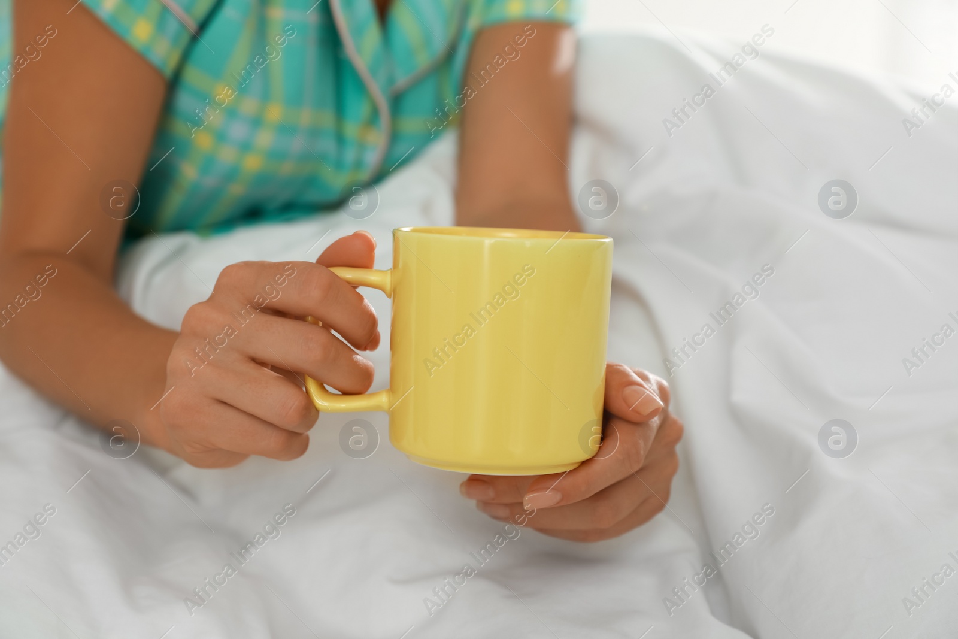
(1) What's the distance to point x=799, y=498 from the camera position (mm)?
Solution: Approx. 452 mm
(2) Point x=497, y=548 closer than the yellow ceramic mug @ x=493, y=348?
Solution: No
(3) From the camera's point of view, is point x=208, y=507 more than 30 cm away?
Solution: Yes
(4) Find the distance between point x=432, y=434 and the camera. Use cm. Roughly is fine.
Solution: Approx. 39 cm
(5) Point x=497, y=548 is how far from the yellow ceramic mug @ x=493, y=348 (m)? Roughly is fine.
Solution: Approx. 0.14 m
